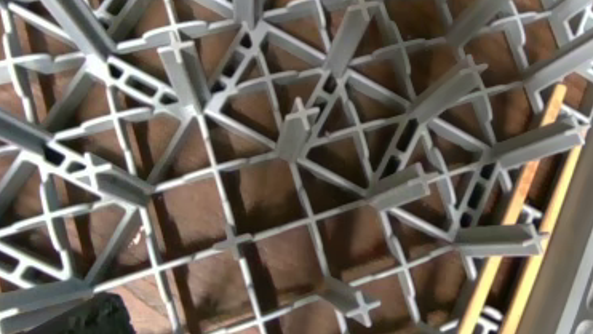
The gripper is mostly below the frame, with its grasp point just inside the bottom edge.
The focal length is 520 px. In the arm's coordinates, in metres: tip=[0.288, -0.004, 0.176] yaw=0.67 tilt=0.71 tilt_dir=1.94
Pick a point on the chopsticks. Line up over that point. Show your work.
Chopsticks: pixel (518, 192)
Spot straight below the gripper: (285, 283)
Error right in the picture ≈ 0.124 m
Error up in the picture ≈ 0.049 m
Picture right, in the arm's axes = (cos(yaw), sin(yaw)) = (cos(0.67), sin(0.67)) = (0.784, 0.621)
Picture up, in the arm's axes = (-sin(yaw), cos(yaw)) = (-0.621, 0.784)
Move = error right · picture right + error up · picture up = 0.124 · (0.784, 0.621) + 0.049 · (-0.621, 0.784) = (0.067, 0.115) m
Target = tip + move = (0.288, -0.004) + (0.067, 0.115) = (0.355, 0.111) m
Length of the move = √(0.067² + 0.115²) = 0.133 m
Lined up before moving (within 0.02 m)? 0.133 ≥ 0.02, so no
